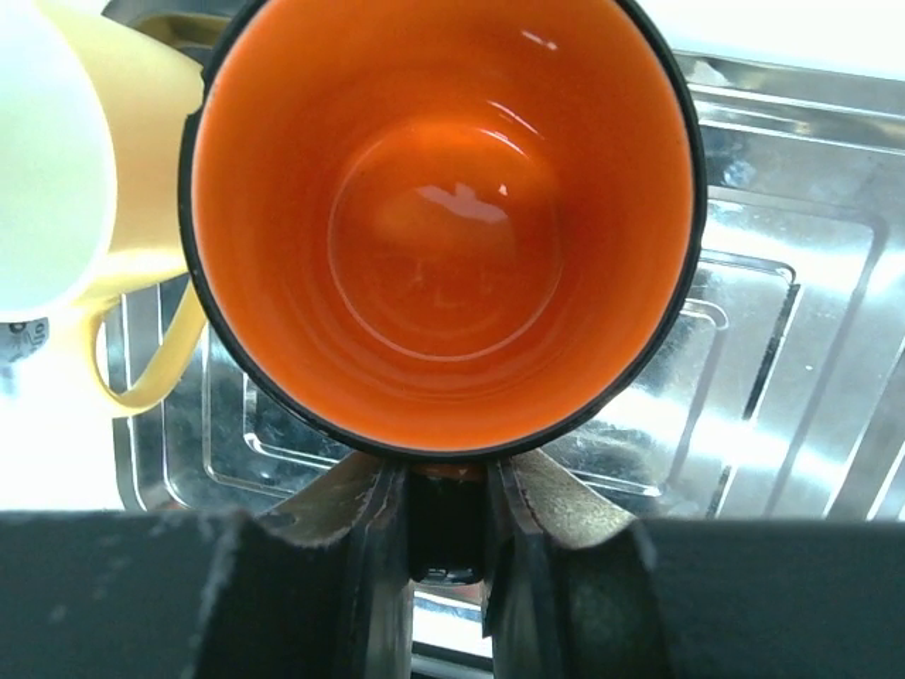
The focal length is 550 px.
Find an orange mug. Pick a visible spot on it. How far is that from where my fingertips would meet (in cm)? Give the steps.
Where the fingertips would meet: pixel (449, 412), depth ≈ 14.9 cm
Orange mug: pixel (444, 197), depth ≈ 14.1 cm
Forward = object depth − fingertip depth = 14.1 − 14.9 = -0.8 cm
Right of the fingertips ≈ -0.1 cm
Down from the fingertips ≈ -5.6 cm
Total distance = √(forward² + right² + down²) = √((-0.8)² + (-0.1)² + (-5.6)²) = 5.7 cm
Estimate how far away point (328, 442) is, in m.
0.260
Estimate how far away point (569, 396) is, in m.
0.098
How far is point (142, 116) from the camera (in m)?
0.131
